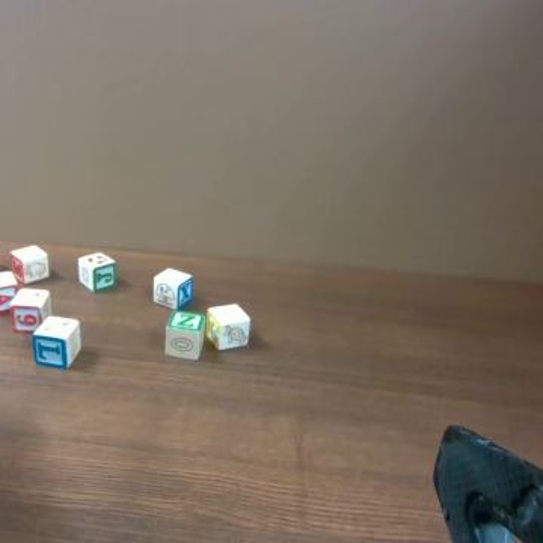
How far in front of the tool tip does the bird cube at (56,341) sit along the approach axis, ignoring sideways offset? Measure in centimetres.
27.0 cm
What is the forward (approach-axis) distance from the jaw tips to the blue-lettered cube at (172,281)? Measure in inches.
15.2 in
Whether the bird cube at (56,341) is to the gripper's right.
No
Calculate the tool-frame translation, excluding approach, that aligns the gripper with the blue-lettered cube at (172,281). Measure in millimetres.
Left: 32 mm, down: 151 mm
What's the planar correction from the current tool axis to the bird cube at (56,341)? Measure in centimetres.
Left: 12.1 cm, down: 15.0 cm
